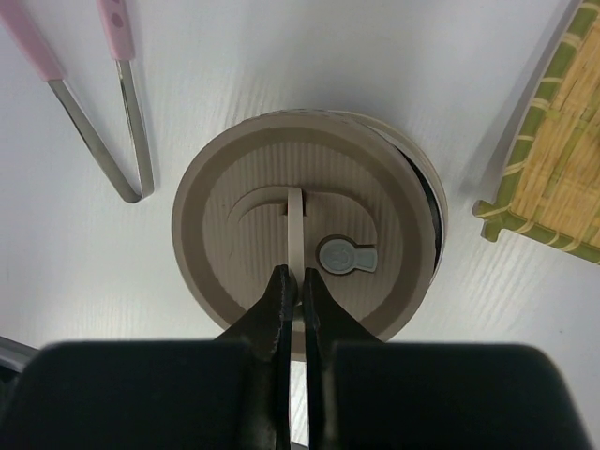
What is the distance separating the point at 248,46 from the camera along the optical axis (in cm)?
20.2

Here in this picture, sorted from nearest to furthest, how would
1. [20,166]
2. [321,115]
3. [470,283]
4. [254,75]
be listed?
[321,115], [254,75], [470,283], [20,166]

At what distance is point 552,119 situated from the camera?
7.15 inches

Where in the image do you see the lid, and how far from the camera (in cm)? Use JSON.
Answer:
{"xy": [244, 234], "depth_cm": 16.0}

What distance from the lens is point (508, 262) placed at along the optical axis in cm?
22.1

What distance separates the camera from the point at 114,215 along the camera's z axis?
253mm

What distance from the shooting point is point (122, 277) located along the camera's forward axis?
27.1cm

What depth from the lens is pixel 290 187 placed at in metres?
0.151

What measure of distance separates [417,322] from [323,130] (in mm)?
159

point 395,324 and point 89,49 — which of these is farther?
point 89,49

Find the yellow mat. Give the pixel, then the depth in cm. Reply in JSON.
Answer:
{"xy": [553, 178], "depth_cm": 19.0}

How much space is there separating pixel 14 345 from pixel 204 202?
28.3 centimetres

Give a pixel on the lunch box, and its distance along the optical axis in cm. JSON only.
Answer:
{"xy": [439, 211], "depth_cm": 16.5}

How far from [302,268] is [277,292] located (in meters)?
0.023

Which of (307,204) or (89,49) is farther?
(89,49)

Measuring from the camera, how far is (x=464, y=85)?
0.631ft

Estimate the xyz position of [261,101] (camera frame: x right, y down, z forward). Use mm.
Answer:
(-25, -73, 211)

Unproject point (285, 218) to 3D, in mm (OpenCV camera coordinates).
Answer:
(-8, -4, 153)

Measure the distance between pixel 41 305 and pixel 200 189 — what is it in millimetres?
229

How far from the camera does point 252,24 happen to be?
0.650ft
